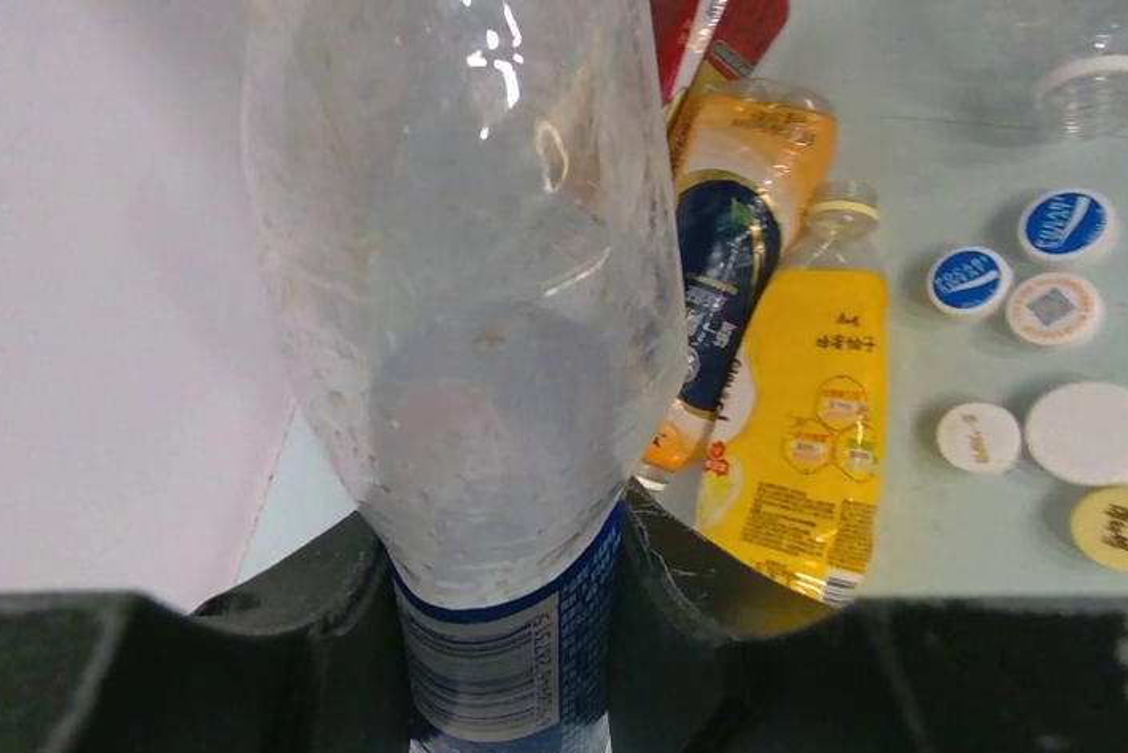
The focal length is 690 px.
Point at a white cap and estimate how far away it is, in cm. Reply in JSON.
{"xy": [1092, 425], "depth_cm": 25.0}
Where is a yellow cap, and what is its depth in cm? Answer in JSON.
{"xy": [1125, 526], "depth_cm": 24.1}
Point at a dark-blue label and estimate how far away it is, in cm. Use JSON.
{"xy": [727, 222], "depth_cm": 31.9}
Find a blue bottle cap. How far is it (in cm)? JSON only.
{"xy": [971, 277], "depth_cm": 28.0}
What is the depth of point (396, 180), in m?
0.068
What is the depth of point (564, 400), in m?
0.073
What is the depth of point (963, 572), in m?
0.280
